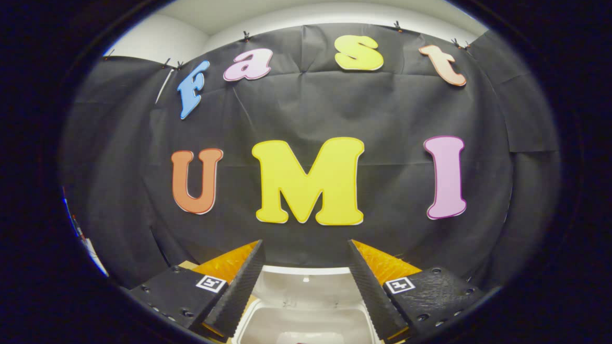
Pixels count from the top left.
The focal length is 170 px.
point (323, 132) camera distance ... 50.4 cm
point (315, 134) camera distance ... 50.9 cm
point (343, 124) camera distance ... 49.4 cm
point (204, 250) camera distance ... 57.1 cm
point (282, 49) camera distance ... 53.7 cm
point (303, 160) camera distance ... 51.4 cm
